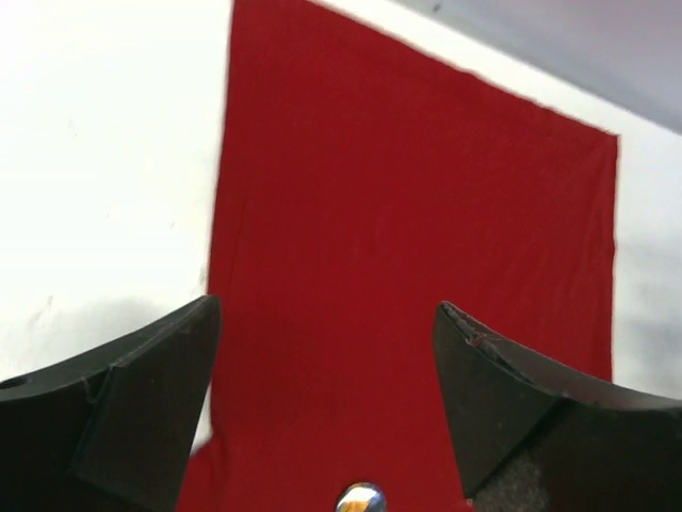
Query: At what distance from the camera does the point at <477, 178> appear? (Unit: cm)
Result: 42.8
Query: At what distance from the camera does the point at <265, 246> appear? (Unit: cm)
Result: 32.6
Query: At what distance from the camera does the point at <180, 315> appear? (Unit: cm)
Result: 12.1
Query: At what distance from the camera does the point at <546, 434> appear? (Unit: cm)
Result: 6.6
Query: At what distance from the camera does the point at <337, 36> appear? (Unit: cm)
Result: 36.3
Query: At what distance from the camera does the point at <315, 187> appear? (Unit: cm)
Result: 34.8
